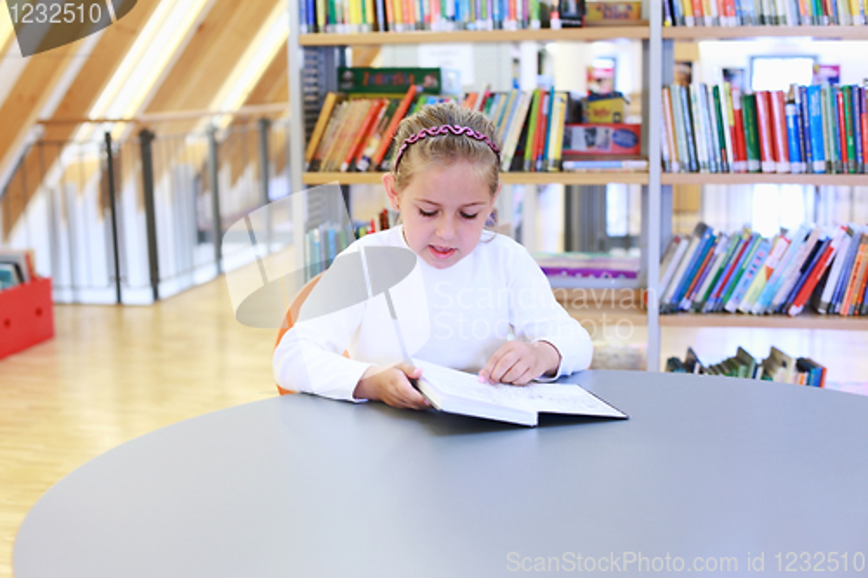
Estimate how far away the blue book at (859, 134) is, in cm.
239.1
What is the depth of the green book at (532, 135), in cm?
254.1
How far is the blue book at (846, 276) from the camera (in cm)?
247.1
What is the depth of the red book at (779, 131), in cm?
242.1
